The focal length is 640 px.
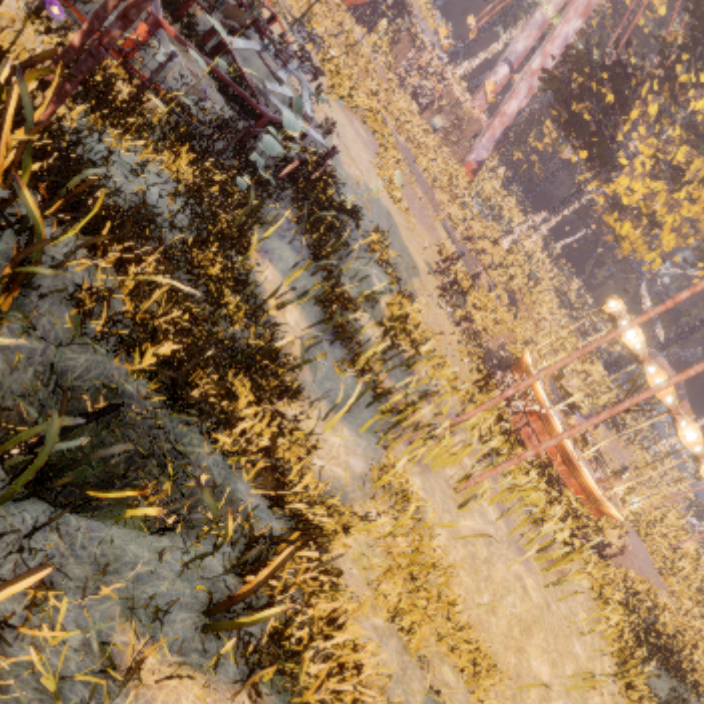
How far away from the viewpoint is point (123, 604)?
4.26 meters

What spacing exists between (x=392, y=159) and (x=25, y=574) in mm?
28172

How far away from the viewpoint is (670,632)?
21668 mm

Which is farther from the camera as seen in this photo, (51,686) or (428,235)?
(428,235)

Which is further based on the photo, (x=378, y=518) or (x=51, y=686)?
(x=378, y=518)

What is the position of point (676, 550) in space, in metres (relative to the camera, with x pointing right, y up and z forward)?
(15.68, -9.67, 29.97)

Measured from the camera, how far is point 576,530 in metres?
23.0

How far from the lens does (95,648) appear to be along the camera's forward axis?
393 cm

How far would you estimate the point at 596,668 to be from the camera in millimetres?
14107

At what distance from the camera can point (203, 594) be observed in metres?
4.56

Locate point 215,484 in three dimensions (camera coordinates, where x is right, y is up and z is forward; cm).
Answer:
(-119, -118, 549)

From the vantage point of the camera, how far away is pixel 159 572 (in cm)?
448

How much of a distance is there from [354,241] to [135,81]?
7380 millimetres

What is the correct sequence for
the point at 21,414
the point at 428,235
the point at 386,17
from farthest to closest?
the point at 386,17, the point at 428,235, the point at 21,414

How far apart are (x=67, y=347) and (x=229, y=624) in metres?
2.59

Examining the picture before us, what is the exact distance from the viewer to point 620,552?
23352mm

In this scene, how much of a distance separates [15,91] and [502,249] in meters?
44.1

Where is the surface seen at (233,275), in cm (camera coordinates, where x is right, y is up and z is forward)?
(-188, 114, 1049)

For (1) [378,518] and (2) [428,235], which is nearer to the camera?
(1) [378,518]

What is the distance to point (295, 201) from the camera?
1586cm

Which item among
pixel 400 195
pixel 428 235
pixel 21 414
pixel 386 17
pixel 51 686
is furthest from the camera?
pixel 386 17

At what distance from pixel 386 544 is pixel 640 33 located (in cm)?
7644

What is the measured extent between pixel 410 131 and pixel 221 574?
139 feet
